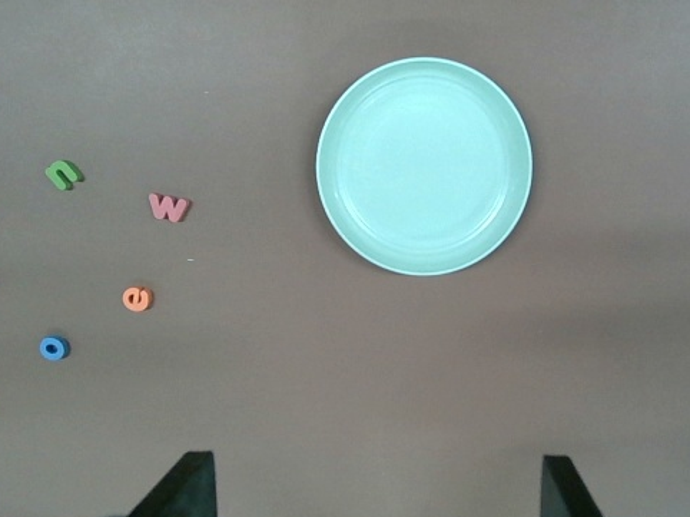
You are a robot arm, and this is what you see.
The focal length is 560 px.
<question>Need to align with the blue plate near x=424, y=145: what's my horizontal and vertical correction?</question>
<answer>The lateral and vertical move bringing the gripper in line with the blue plate is 1.8 cm to the right and 13.0 cm up.</answer>
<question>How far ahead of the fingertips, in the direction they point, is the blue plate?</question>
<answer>For the fingertips to be even with the blue plate, the arm must advance 37.5 cm.</answer>
